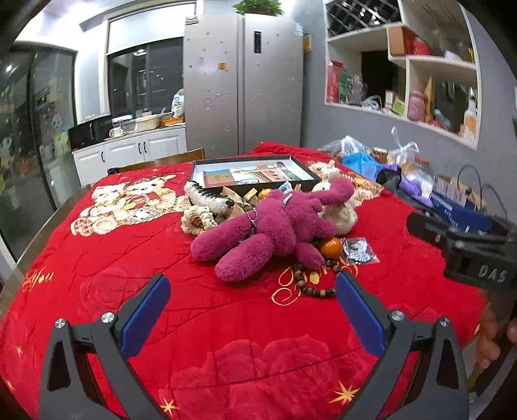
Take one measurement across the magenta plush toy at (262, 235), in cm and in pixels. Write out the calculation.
Actual span ≈ 20.7 cm
Edge pixels: (191, 250), (334, 222)
Span in pixels = √((334 - 191)² + (250 - 222)²) = 146 px
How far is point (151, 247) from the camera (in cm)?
30.5
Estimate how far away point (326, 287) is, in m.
0.240
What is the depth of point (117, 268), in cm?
25.4
